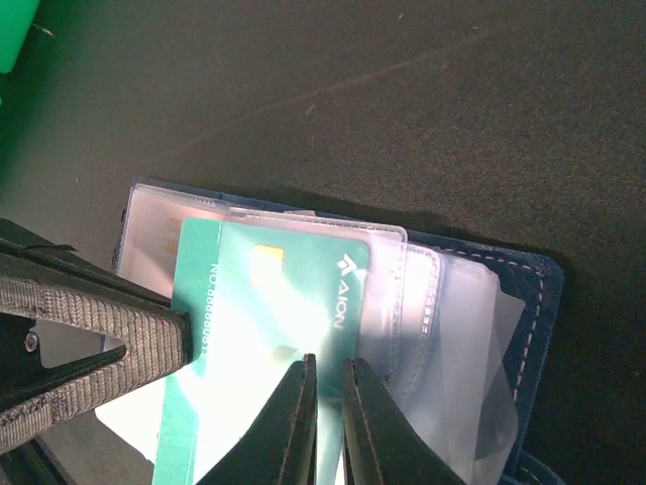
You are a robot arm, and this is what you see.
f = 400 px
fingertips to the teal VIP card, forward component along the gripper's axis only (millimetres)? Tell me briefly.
Looks like 15 mm.

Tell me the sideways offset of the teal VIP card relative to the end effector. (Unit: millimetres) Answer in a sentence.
It's 16 mm to the left.

